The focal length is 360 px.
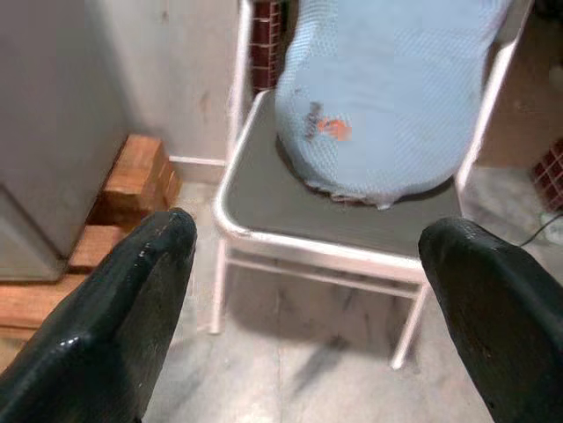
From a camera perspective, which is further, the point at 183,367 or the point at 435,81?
the point at 183,367

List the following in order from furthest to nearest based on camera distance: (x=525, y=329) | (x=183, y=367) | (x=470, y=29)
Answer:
(x=183, y=367) → (x=470, y=29) → (x=525, y=329)

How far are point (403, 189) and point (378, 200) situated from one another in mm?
37

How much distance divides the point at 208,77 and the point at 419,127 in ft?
1.730

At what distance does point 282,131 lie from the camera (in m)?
0.511

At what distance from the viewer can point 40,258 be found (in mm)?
600

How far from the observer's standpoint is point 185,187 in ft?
3.493

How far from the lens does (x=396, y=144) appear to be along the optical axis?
48.2cm

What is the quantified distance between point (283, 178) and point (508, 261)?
1.584 ft

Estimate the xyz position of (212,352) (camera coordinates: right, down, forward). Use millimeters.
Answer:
(-155, 322, 798)

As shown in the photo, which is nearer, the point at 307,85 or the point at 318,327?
the point at 307,85

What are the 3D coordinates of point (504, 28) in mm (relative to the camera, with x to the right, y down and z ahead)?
(316, -254, 502)

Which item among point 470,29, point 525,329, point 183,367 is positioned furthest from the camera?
point 183,367

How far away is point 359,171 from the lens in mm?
489

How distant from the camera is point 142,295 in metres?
0.066

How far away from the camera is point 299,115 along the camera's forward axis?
0.490m

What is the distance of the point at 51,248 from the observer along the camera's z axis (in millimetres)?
628

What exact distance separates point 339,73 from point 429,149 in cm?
16.0

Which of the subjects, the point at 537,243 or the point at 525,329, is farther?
the point at 537,243

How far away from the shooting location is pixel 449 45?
462mm

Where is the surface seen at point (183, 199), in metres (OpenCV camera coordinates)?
(-0.285, -0.025, 1.038)

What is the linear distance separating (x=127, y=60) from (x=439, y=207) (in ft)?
2.378

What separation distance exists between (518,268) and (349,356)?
0.812 metres
